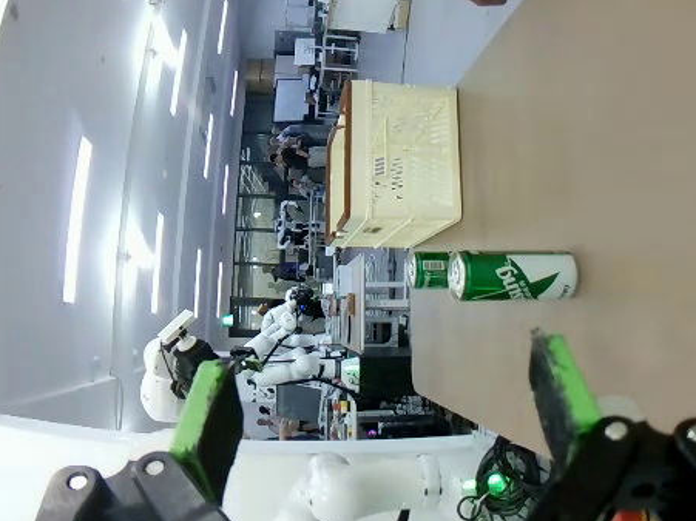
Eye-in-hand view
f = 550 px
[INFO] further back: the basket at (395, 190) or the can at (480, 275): the basket
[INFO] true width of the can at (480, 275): 49 mm
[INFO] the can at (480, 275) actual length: 139 mm
